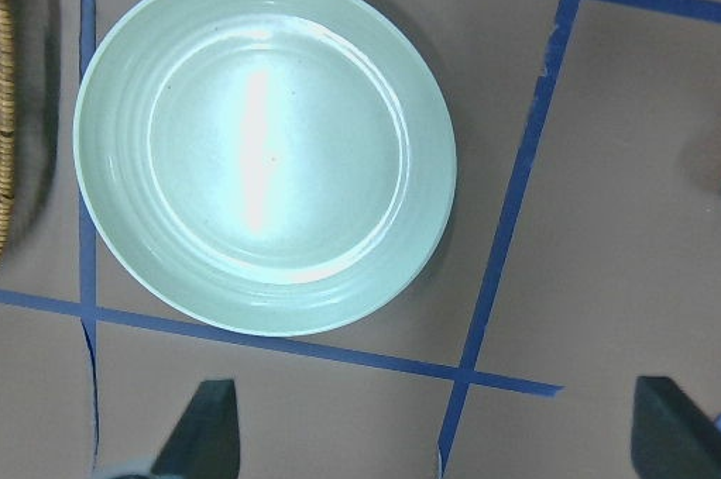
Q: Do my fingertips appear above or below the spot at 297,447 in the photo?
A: In the photo, the fingertips are above the spot at 297,447.
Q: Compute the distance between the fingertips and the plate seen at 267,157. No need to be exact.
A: 9 inches from the fingertips.
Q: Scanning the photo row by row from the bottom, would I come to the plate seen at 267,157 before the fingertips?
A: No.
